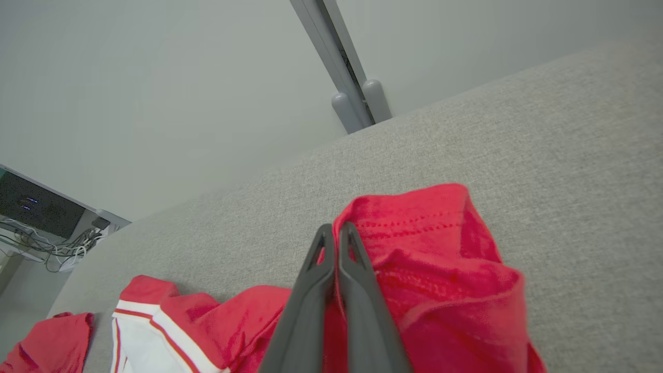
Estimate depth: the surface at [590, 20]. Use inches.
16.1 in
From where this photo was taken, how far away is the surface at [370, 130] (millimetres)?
263 mm
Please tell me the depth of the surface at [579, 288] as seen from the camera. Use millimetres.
116 mm
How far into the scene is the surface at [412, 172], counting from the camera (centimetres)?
19.7 cm
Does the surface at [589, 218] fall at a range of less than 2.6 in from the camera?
no
